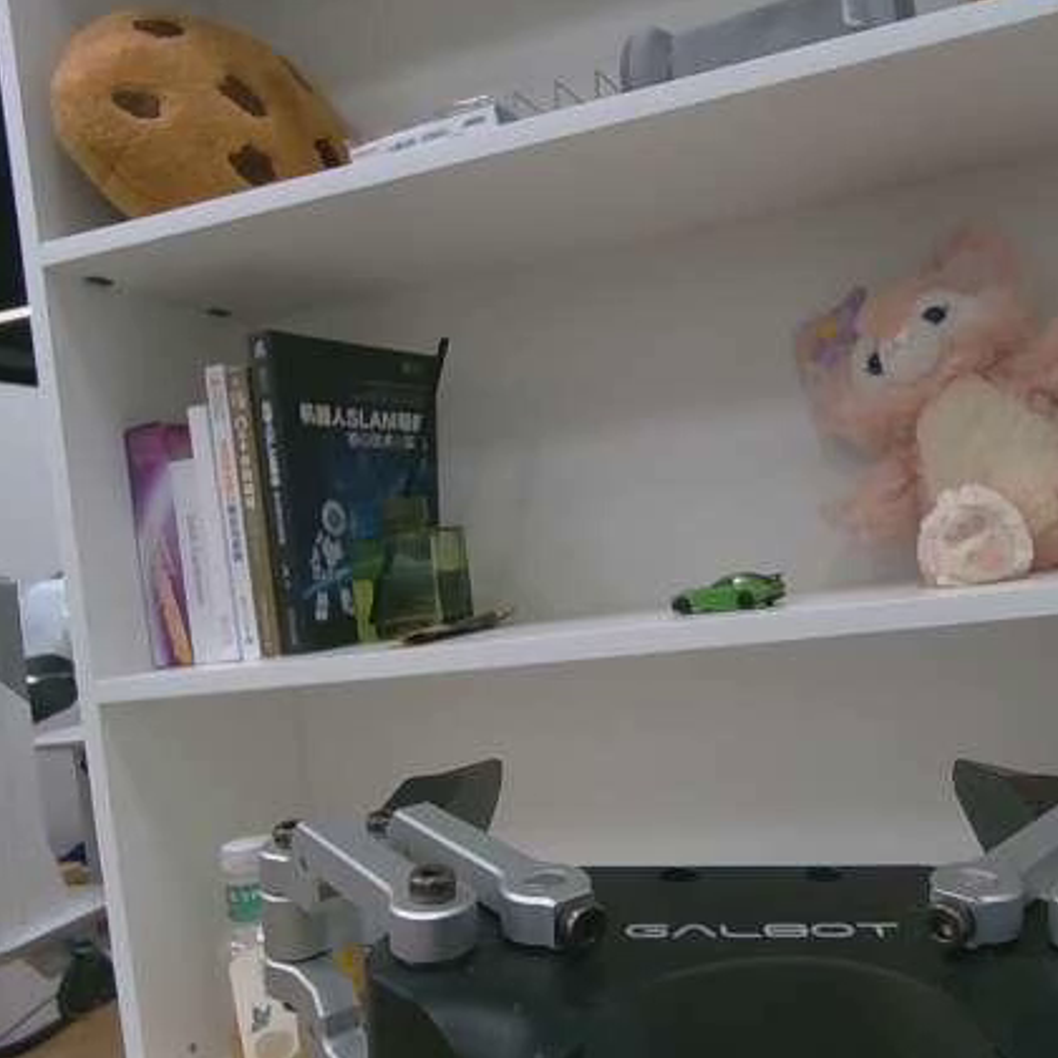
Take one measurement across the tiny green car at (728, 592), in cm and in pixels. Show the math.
Real size ≈ 7.9 cm
Opposite edges: (672, 598), (785, 587)
Apparent size = √((785 - 672)² + (598 - 587)²) = 114 px
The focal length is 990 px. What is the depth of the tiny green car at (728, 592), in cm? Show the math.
Distance = focal length · real size / apparent size = 990 · 7.9 / 114 = 68.6 cm
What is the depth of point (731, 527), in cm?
87.0
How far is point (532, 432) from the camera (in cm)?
92.2
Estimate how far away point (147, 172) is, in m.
0.754
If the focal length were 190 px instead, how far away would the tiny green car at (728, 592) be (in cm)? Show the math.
Distance = focal length · real size / apparent size = 190 · 7.9 / 114 = 13.2 cm
